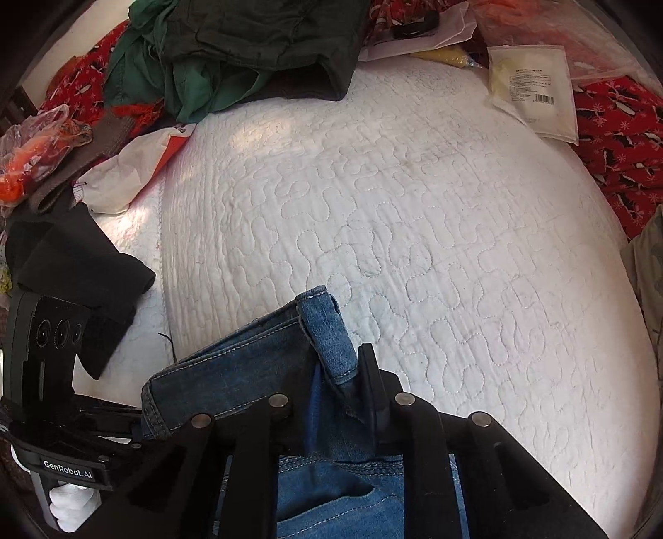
Give the depth of the surface at (264, 91) relative to the camera. Report lengths in mm. Answer: 289
Give an estimate of the distance between the surface at (519, 308) and the surface at (213, 280). Report lengths in mm. Answer: 269
How far back from the lens is the surface at (291, 261) (mm)? Answer: 198
